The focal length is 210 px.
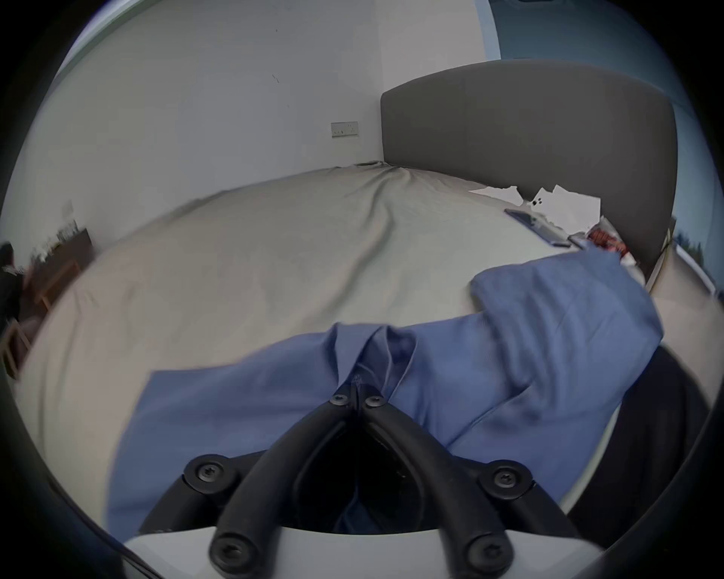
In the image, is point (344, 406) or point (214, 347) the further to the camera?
point (214, 347)

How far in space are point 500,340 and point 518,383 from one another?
0.128 feet

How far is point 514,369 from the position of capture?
0.405 feet

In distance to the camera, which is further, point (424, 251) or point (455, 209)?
point (455, 209)

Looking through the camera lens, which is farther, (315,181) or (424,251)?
(315,181)

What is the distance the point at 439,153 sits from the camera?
0.789m

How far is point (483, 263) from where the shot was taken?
23.7 cm

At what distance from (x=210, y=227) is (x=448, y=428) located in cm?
60.9

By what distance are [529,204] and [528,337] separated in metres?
0.566

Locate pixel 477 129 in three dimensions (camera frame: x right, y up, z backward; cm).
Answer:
(41.2, 57.8, -55.4)

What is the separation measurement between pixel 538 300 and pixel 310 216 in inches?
15.67

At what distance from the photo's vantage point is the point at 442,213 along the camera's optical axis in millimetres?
375

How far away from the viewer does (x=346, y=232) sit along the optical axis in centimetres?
32.2

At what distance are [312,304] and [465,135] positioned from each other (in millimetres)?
852

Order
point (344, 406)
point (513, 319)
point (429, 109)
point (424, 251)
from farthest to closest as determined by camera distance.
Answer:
point (429, 109) > point (424, 251) > point (513, 319) > point (344, 406)

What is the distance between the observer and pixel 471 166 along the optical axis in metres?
0.662

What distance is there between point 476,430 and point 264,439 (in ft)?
0.415

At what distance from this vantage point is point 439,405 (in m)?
0.115

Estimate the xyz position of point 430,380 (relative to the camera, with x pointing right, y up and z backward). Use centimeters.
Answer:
(4.4, -5.8, -12.7)

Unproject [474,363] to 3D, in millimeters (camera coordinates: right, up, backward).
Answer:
(81, -52, -136)

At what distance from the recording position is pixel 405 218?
1.180 feet

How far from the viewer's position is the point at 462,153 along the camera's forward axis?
675 millimetres

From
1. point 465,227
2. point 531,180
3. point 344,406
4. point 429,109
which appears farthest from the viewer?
point 429,109
